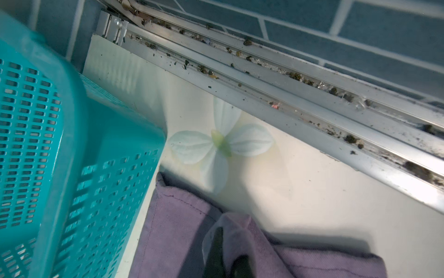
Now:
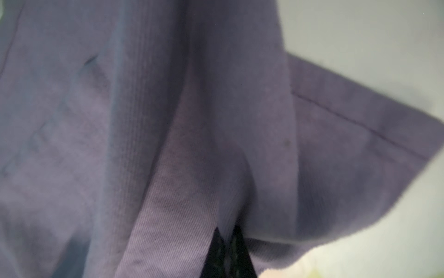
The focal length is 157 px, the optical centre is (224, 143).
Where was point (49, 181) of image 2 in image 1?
out of view
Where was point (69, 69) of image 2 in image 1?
out of view
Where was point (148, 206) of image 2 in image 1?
out of view
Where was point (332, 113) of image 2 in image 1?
out of view
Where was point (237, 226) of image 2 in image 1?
moved
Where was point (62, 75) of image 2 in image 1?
out of view
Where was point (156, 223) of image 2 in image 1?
out of view
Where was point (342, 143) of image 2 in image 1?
out of view
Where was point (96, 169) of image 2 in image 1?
out of view
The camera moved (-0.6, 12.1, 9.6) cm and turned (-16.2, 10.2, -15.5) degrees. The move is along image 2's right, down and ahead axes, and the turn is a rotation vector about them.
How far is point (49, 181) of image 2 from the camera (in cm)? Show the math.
In image 1: out of view, so can't triangulate
Depth by eye ≈ 10.6 cm
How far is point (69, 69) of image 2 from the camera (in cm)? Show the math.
In image 1: out of view, so can't triangulate
Depth by eye ≈ 9.4 cm
